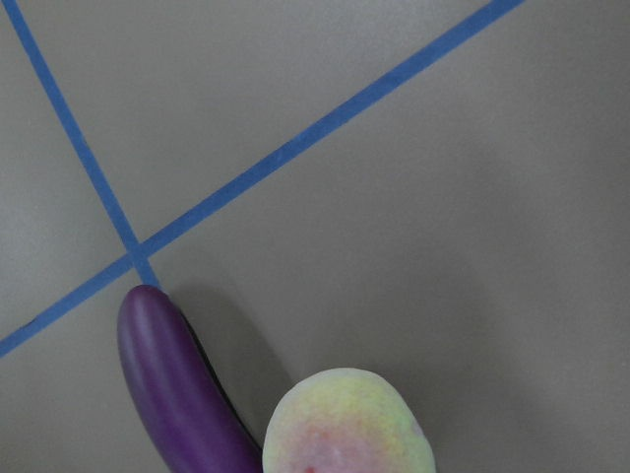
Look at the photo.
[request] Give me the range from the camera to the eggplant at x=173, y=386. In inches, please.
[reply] Close to 9.1 inches.
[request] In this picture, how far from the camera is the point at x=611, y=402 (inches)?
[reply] Its depth is about 8.3 inches.
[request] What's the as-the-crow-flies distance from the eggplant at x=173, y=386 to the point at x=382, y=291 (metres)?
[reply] Around 0.118 metres.
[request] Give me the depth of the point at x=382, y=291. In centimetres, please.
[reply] The point at x=382, y=291 sits about 24.0 centimetres away.
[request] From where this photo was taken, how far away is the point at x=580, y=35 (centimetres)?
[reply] Looks like 21.8 centimetres.
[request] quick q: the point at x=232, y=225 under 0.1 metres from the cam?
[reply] No.
